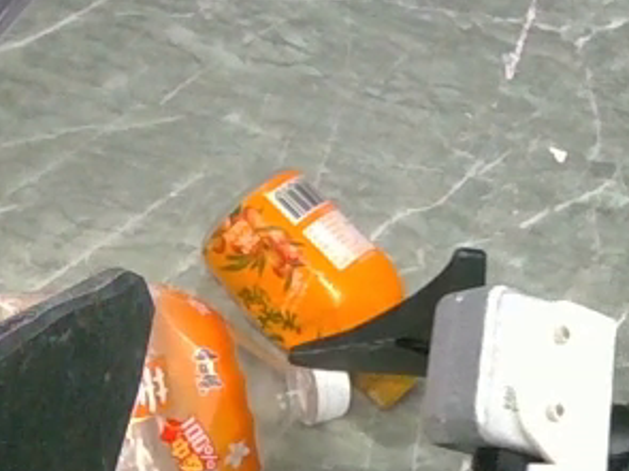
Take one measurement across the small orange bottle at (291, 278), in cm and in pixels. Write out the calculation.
Physical span: about 6.4 cm
Edge pixels: (250, 320), (348, 222)
Apparent span = sqrt((348 - 250)^2 + (320 - 222)^2) = 139 px
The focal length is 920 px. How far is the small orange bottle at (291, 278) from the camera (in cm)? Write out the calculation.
Depth = focal length * physical span / apparent span = 920 * 6.4 / 139 = 42.4 cm
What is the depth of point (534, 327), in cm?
23.4
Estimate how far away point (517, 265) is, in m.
0.529
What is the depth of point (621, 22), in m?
0.698
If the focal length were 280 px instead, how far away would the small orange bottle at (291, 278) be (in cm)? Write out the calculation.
Depth = focal length * physical span / apparent span = 280 * 6.4 / 139 = 12.9 cm
